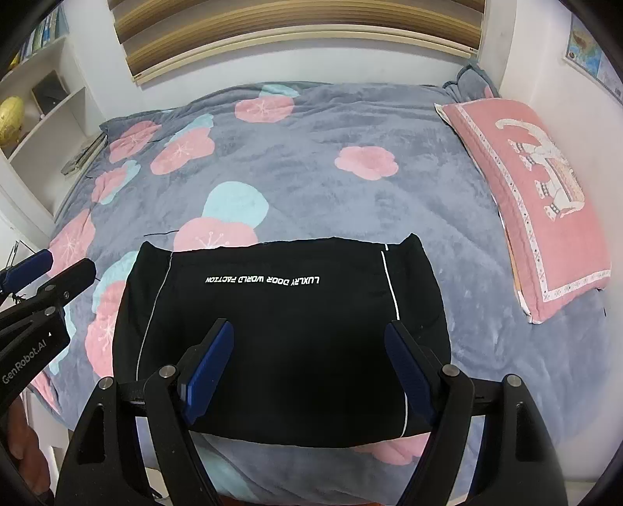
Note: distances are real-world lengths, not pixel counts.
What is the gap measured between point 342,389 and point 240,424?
14.4 centimetres

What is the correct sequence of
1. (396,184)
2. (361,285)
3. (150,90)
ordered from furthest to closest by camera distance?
(150,90)
(396,184)
(361,285)

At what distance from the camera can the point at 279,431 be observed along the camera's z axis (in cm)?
24.2

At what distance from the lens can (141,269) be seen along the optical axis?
0.35 metres

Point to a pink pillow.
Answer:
(537, 190)

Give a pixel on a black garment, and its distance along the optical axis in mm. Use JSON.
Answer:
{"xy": [280, 323], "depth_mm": 299}

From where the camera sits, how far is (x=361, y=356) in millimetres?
280

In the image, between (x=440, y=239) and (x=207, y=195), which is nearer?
(x=440, y=239)

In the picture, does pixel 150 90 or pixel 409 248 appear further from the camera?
pixel 150 90

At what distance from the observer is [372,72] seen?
0.69 m

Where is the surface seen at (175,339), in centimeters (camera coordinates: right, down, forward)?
(-19.8, 11.9, 29.7)

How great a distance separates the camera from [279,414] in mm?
253

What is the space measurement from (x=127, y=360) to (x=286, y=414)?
26.4 centimetres

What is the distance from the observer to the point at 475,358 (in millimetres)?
309

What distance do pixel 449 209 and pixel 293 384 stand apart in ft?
1.54

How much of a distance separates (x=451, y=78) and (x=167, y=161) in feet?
3.67

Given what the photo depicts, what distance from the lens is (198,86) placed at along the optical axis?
72.5 centimetres

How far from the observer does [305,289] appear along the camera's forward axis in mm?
310

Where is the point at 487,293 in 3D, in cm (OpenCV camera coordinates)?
(33.6, 6.5, 36.0)
